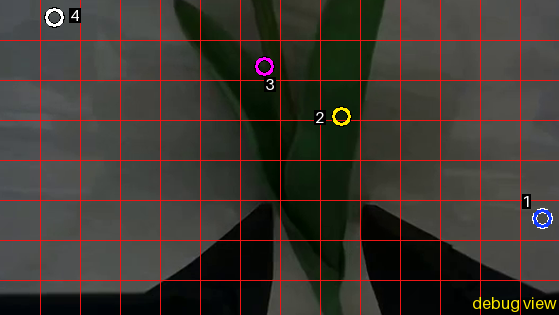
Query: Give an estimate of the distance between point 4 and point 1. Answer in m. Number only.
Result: 0.175
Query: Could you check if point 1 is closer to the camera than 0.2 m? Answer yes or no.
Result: yes
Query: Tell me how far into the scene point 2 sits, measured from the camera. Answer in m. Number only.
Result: 0.104
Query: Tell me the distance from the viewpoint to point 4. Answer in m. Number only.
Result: 0.094
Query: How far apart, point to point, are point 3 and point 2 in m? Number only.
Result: 0.027
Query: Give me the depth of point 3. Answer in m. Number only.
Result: 0.100
